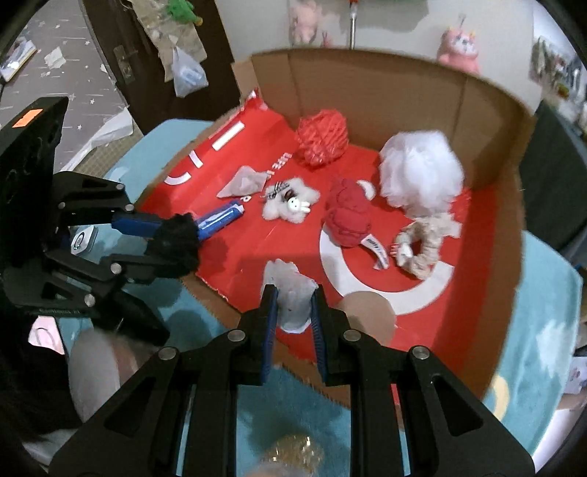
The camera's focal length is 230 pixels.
**Tell me how wide the small white soft toy at [288, 199] is. I need it in inches.**
2.1 inches

**In this picture, how far from the camera is the small white soft toy at [288, 199] in inches?**
9.2 inches

**Which one is more distant from the lens: the light blue cloth at [282, 408] or the box at [384, 95]?**
the box

